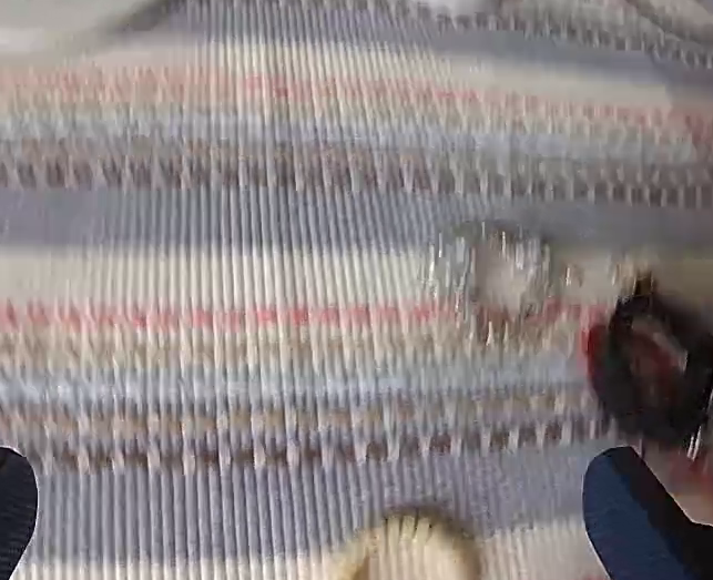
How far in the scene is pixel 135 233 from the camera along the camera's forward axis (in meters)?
0.29

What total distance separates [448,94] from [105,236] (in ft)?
0.65

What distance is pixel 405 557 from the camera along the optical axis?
0.26 metres

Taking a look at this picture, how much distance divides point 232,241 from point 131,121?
0.08m

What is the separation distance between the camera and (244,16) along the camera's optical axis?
1.164ft

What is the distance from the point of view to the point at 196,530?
0.801 ft

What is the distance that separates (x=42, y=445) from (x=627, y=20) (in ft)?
1.48

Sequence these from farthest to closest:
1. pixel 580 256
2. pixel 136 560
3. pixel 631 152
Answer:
pixel 631 152, pixel 580 256, pixel 136 560

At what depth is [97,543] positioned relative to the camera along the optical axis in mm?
232

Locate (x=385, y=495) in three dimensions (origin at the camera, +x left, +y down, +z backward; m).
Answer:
(-0.012, 0.082, -0.267)

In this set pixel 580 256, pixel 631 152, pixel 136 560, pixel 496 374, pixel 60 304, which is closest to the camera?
pixel 136 560

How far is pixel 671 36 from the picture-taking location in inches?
17.59

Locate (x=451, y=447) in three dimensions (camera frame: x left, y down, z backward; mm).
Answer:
(-40, 66, -282)

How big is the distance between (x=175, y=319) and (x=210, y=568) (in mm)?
102

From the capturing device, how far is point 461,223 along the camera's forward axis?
32.9cm

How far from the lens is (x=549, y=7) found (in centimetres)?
42.2

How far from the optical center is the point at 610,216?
35.7 centimetres

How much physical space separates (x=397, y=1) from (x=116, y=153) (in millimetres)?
196

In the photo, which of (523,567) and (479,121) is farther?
(479,121)

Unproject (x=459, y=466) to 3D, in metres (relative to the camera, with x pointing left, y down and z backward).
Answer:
(-0.044, 0.074, -0.280)

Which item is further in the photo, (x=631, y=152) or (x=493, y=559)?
(x=631, y=152)

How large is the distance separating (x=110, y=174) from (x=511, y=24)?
26.4cm
